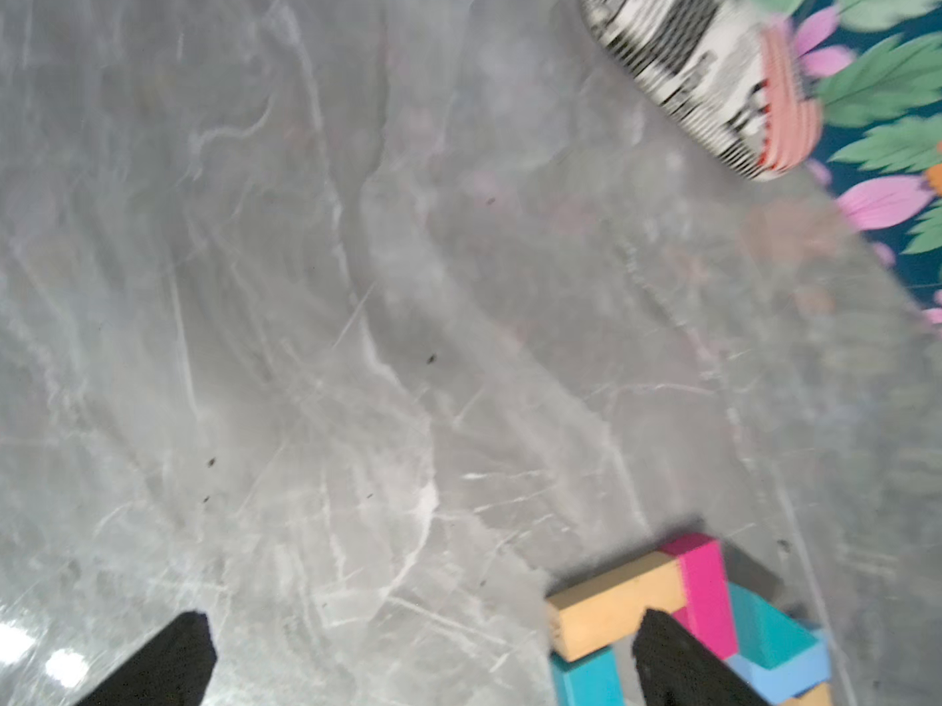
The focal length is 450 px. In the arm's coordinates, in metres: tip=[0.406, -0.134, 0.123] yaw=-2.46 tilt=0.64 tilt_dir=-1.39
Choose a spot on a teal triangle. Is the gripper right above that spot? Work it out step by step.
Teal triangle: pixel (774, 637)
Where the gripper would land: (353, 521)
Offset right in the picture ≈ 0.217 m
Offset up in the picture ≈ -0.066 m
Picture right, in the arm's axes = (cos(yaw), sin(yaw)) = (cos(-2.46), sin(-2.46)) = (-0.777, -0.630)
Picture up, in the arm's axes = (-sin(yaw), cos(yaw)) = (0.630, -0.777)
Move = offset right × picture right + offset up × picture up = 0.217 × (-0.777, -0.630) + (-0.066) × (0.630, -0.777) = (-0.210, -0.085) m
Goal = tip + move = (0.406, -0.134) + (-0.210, -0.085) = (0.196, -0.219) m
Distance to move = √((-0.210)² + (-0.085)²) = 0.227 m
Lined up (within 0.02 m)? 0.227 ≥ 0.02, so no
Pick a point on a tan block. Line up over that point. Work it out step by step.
Tan block: pixel (596, 612)
Where the gripper would land: (353, 521)
Offset right in the picture ≈ 0.118 m
Offset up in the picture ≈ -0.048 m
Picture right, in the arm's axes = (cos(yaw), sin(yaw)) = (cos(-2.46), sin(-2.46)) = (-0.777, -0.630)
Picture up, in the arm's axes = (-sin(yaw), cos(yaw)) = (0.630, -0.777)
Move = offset right × picture right + offset up × picture up = 0.118 × (-0.777, -0.630) + (-0.048) × (0.630, -0.777) = (-0.122, -0.037) m
Goal = tip + move = (0.406, -0.134) + (-0.122, -0.037) = (0.284, -0.171) m
Distance to move = √((-0.122)² + (-0.037)²) = 0.127 m
Already lined up (within 0.02 m)? 0.127 ≥ 0.02, so no
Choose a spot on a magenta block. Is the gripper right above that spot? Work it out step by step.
Magenta block: pixel (707, 615)
Where the gripper would land: (353, 521)
Offset right in the picture ≈ 0.189 m
Offset up in the picture ≈ -0.058 m
Picture right, in the arm's axes = (cos(yaw), sin(yaw)) = (cos(-2.46), sin(-2.46)) = (-0.777, -0.630)
Picture up, in the arm's axes = (-sin(yaw), cos(yaw)) = (0.630, -0.777)
Move = offset right × picture right + offset up × picture up = 0.189 × (-0.777, -0.630) + (-0.058) × (0.630, -0.777) = (-0.183, -0.074) m
Goal = tip + move = (0.406, -0.134) + (-0.183, -0.074) = (0.223, -0.208) m
Distance to move = √((-0.183)² + (-0.074)²) = 0.197 m
Lined up (within 0.02 m)? 0.197 ≥ 0.02, so no
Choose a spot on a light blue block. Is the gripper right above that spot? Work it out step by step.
Light blue block: pixel (588, 687)
Where the gripper would land: (353, 521)
Offset right in the picture ≈ 0.112 m
Offset up in the picture ≈ -0.081 m
Picture right, in the arm's axes = (cos(yaw), sin(yaw)) = (cos(-2.46), sin(-2.46)) = (-0.777, -0.630)
Picture up, in the arm's axes = (-sin(yaw), cos(yaw)) = (0.630, -0.777)
Move = offset right × picture right + offset up × picture up = 0.112 × (-0.777, -0.630) + (-0.081) × (0.630, -0.777) = (-0.138, -0.008) m
Goal = tip + move = (0.406, -0.134) + (-0.138, -0.008) = (0.268, -0.142) m
Distance to move = √((-0.138)² + (-0.008)²) = 0.138 m
Lined up (within 0.02 m)? 0.138 ≥ 0.02, so no
